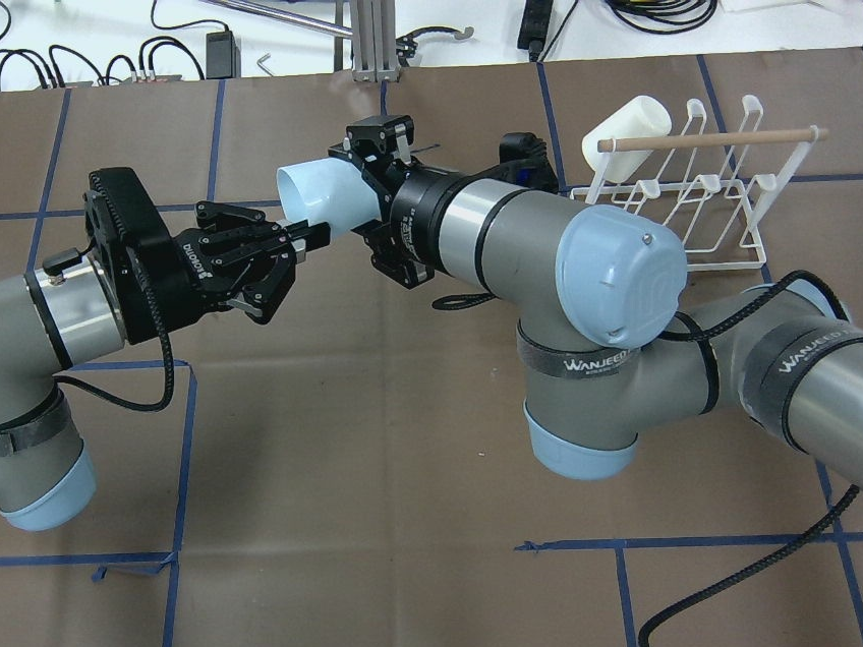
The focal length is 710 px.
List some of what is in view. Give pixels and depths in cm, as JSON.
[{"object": "white ikea cup", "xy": [639, 116], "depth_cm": 81.7}, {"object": "black power adapter", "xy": [223, 55], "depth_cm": 120.2}, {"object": "aluminium frame post", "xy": [374, 21], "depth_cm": 97.1}]
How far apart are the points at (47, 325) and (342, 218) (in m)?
0.251
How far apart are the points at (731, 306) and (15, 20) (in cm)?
134.0
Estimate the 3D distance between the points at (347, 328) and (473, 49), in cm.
60.5
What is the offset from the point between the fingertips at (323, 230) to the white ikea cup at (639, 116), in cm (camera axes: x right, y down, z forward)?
34.9, -17.2, 21.3
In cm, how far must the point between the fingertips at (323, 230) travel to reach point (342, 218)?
2.0
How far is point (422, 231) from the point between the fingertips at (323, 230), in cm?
12.5
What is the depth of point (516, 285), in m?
0.445
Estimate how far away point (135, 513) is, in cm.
82.3
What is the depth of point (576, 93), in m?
1.041
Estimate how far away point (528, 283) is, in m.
0.435
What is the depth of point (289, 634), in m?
0.754
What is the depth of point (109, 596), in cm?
78.0
